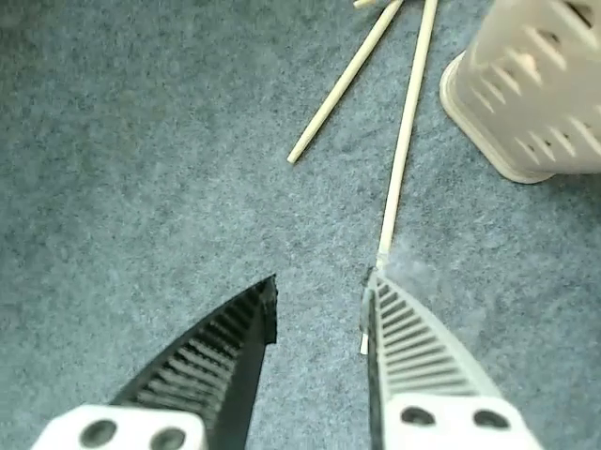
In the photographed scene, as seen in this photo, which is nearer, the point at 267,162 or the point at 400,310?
the point at 400,310

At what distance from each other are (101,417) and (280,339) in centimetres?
16.5

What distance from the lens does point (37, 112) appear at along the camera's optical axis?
0.252 meters

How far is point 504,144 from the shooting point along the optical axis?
0.616 ft

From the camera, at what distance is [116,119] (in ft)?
0.798

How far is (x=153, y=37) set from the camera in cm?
23.6

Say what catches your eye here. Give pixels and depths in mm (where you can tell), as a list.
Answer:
- grey tabletop (141, 141): 241 mm
- loose wooden chopstick (400, 159): 215 mm
- basket (535, 103)

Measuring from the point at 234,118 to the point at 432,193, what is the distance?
0.112 metres

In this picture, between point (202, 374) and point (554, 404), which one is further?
point (554, 404)

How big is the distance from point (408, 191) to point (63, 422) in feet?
0.594

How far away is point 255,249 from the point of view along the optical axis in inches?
9.19

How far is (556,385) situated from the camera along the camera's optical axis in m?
0.212

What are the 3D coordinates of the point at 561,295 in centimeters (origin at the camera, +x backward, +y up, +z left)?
(-20.8, -3.5, -12.7)

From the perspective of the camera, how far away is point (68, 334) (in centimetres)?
25.9

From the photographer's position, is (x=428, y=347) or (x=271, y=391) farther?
(x=271, y=391)

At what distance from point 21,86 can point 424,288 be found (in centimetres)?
26.0

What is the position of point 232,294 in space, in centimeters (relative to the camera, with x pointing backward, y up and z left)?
(-23.8, -3.9, 3.8)

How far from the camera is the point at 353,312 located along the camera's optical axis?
226mm
